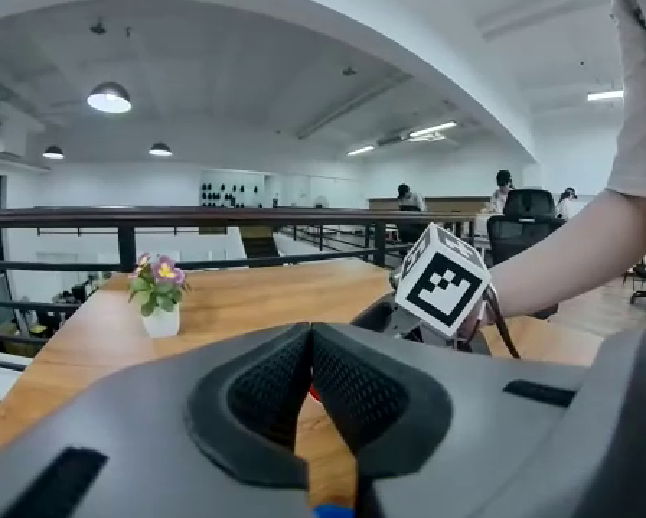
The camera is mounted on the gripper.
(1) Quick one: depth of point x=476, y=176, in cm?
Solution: I'd estimate 385 centimeters.
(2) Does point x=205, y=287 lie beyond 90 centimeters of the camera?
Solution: No.
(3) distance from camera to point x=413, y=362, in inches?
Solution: Looks like 3 inches.
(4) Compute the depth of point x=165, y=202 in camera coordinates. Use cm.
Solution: Its depth is about 445 centimeters.
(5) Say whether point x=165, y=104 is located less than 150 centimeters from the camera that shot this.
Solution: No.
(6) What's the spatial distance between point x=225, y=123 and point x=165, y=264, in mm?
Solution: It comes to 5241 millimeters.
